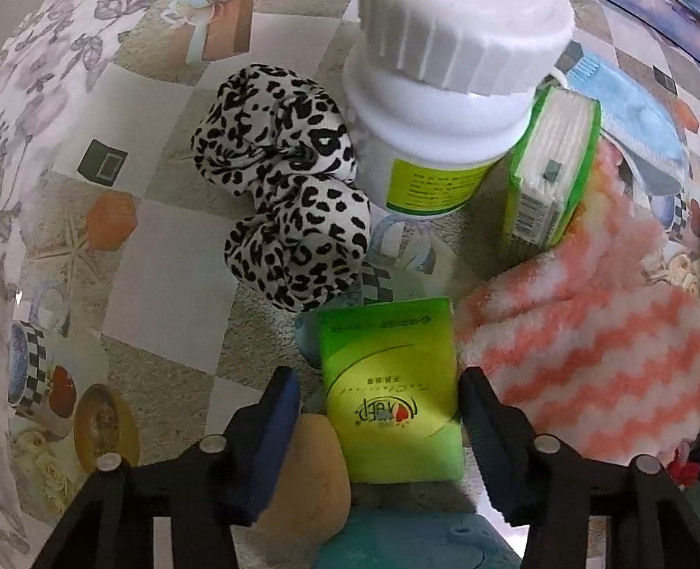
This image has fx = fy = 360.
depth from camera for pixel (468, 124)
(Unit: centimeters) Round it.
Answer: 8 cm.
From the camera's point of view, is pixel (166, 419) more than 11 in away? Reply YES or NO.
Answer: NO.
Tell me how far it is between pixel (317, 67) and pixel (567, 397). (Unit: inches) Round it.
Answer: 7 in.
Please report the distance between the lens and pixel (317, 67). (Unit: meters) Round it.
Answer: 0.17 m.
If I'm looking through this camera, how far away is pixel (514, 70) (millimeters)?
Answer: 59 mm.
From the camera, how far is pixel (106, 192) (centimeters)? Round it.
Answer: 15 cm.
